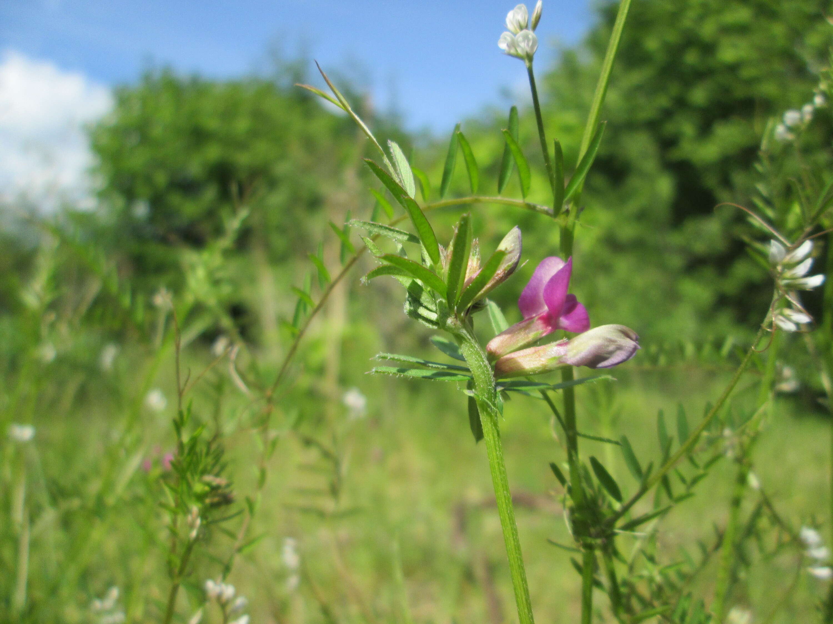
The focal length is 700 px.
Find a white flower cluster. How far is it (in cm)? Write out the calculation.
Pixel: (793, 281)
Opposite edges: (793, 250), (793, 330)
Apparent size = 330 - 250 = 80 px
Physical size ≈ 1.1 cm
Distance from the camera = focal length * physical size / apparent size = 700 * 1.1 / 80 = 9.6 cm
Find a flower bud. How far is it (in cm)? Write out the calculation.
Pixel: (601, 347)
Opposite edges: (561, 358), (638, 339)
Apparent size = sqrt((638 - 561)^2 + (358 - 339)^2) = 79 px
Physical size ≈ 1.1 cm
Distance from the camera = focal length * physical size / apparent size = 700 * 1.1 / 79 = 9.7 cm
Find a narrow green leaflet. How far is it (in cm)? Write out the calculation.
Pixel: (411, 212)
Opposite edges: (368, 158), (439, 261)
Apparent size = sqrt((439 - 368)^2 + (261 - 158)^2) = 125 px
Physical size ≈ 1.7 cm
Distance from the camera = focal length * physical size / apparent size = 700 * 1.7 / 125 = 9.5 cm
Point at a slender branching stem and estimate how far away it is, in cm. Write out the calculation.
Pixel: (691, 437)
Opposite edges: (611, 525), (765, 327)
Apparent size = sqrt((765 - 611)^2 + (525 - 327)^2) = 251 px
Physical size ≈ 3.7 cm
Distance from the camera = focal length * physical size / apparent size = 700 * 3.7 / 251 = 10.3 cm
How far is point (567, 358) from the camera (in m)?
0.098
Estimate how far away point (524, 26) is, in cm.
9.9
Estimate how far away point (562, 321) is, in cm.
10.3
